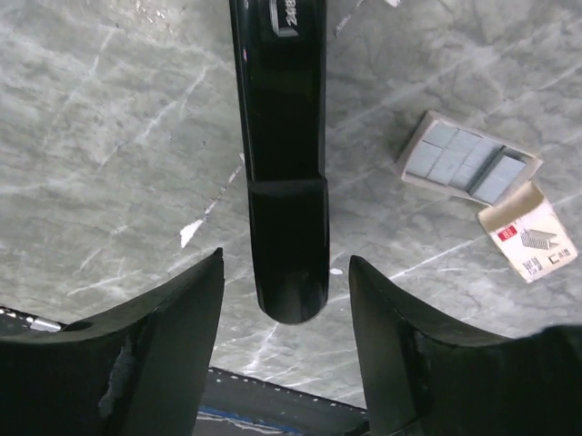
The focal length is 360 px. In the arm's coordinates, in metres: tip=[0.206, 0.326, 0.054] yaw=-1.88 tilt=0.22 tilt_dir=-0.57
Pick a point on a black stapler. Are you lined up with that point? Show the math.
Black stapler: pixel (282, 154)
Going straight down, the gripper lands at: (284, 260)
Gap right in the image ~ 0.001 m
Gap up in the image ~ 0.052 m
Image right, in the arm's axes = (cos(yaw), sin(yaw)) = (cos(-1.88), sin(-1.88)) = (-0.304, -0.953)
Image up, in the arm's axes = (-sin(yaw), cos(yaw)) = (0.953, -0.304)
Move = gap right * image right + gap up * image up = 0.001 * (-0.304, -0.953) + 0.052 * (0.953, -0.304) = (0.049, -0.017) m
New position = tip + move = (0.206, 0.326) + (0.049, -0.017) = (0.255, 0.309) m
Length of the move = sqrt(0.049**2 + (-0.017)**2) = 0.052 m
Lined up (within 0.02 m)? 0.052 >= 0.02, so no
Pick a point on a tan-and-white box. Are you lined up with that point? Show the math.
Tan-and-white box: pixel (529, 238)
Going straight down, the gripper lands at: (284, 260)
Gap right in the image ~ 0.128 m
Gap up in the image ~ -0.018 m (measured in the arm's xy plane; from this camera angle, the point appears above the landing spot)
Image right, in the arm's axes = (cos(yaw), sin(yaw)) = (cos(-1.88), sin(-1.88)) = (-0.304, -0.953)
Image up, in the arm's axes = (-sin(yaw), cos(yaw)) = (0.953, -0.304)
Move = gap right * image right + gap up * image up = 0.128 * (-0.304, -0.953) + (-0.018) * (0.953, -0.304) = (-0.056, -0.117) m
New position = tip + move = (0.206, 0.326) + (-0.056, -0.117) = (0.150, 0.209) m
Length of the move = sqrt((-0.056)**2 + (-0.117)**2) = 0.130 m
Lined up (within 0.02 m)? 0.130 >= 0.02, so no
